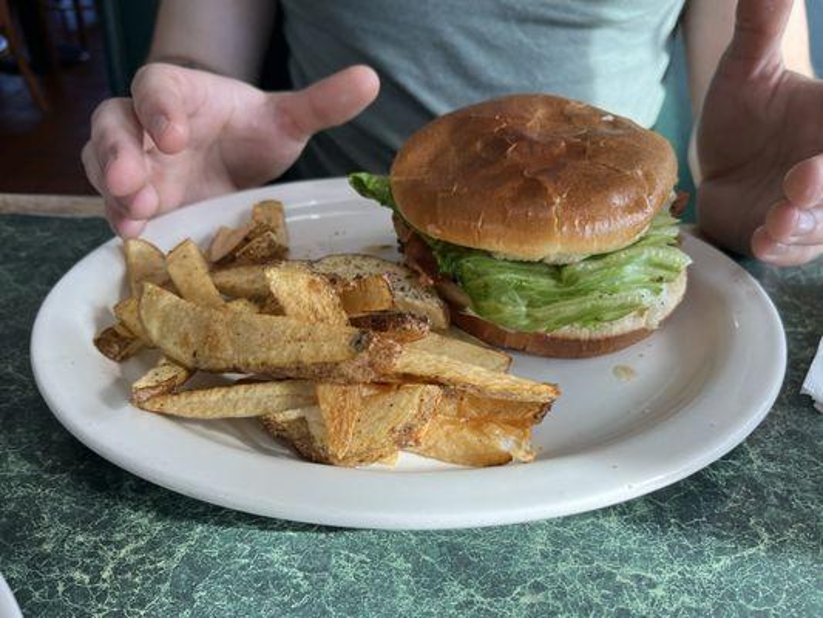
What does the french fry at (249, 337) measure across? (Unit: meters) Tell me briefly.
Answer: 0.020 meters wide.
What does the sandwich at (541, 221) measure across? (Unit: meters) Tell me briefly.
Answer: 0.107 meters wide.
I need the length of the french fry at (249, 337). (Unit: meters) Tell me briefly.
Answer: I make the french fry at (249, 337) about 0.087 meters.
From the image, estimate how long the white plate at (575, 439) really is. (Unit: meters) Tell me briefly.
Answer: close to 0.271 meters
distance the bottom bun at (579, 336) and the french fry at (249, 337)
(Unit: meters) Tell me briefly.
Answer: Roughly 0.160 meters in a straight line.
How far does the pile of fries at (317, 349) extend at its longest? (Unit: meters) Tell me briefly.
Answer: I'd guess 0.151 meters.
